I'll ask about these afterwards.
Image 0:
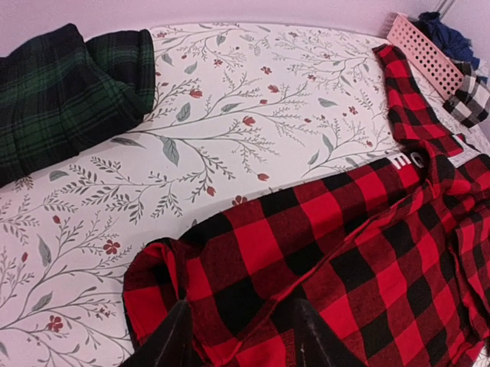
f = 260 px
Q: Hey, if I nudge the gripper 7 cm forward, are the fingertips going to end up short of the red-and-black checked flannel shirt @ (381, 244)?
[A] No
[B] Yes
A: B
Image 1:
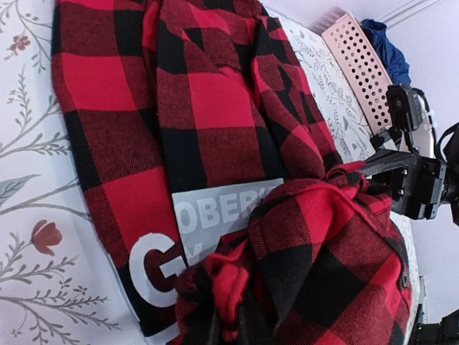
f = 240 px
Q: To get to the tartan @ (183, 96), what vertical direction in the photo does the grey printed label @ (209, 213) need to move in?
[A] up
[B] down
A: A
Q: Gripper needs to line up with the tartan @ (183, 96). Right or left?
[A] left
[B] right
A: A
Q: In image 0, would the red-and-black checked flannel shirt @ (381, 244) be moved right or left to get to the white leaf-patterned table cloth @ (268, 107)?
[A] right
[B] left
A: B
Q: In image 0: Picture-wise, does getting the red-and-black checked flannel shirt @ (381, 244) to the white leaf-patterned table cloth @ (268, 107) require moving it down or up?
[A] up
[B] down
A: A
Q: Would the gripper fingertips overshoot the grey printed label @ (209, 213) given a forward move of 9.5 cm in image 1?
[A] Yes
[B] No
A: A
